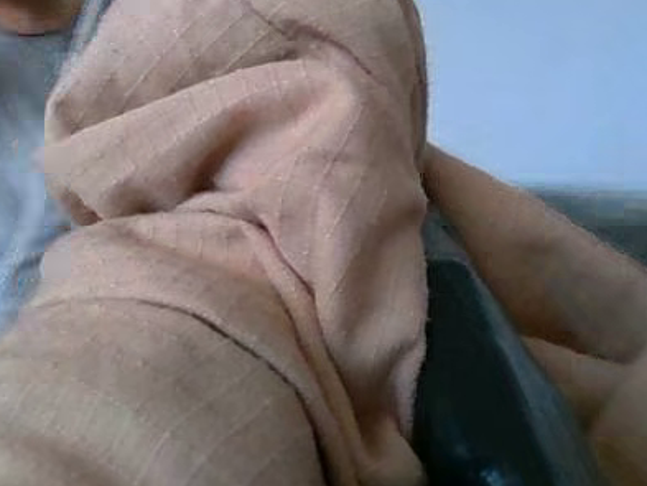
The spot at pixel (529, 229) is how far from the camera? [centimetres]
9.3 centimetres
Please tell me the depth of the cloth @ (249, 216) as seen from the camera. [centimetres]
6.9 centimetres
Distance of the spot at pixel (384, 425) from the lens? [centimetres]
6.3 centimetres
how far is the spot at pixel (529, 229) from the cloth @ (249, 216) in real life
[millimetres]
43 millimetres
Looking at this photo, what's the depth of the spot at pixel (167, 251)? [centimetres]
6.8 centimetres
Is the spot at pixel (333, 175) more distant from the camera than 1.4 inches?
Yes
